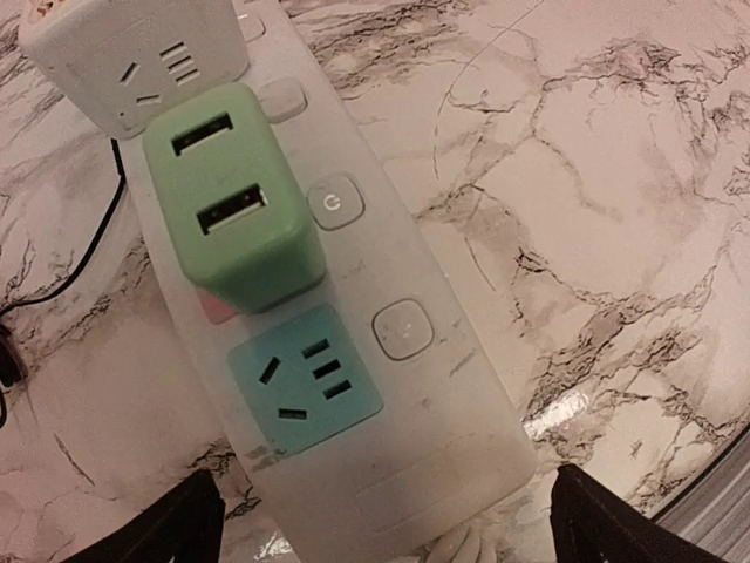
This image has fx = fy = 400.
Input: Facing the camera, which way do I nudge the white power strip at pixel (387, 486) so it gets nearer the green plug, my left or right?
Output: right
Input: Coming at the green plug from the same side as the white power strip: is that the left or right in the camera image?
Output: right
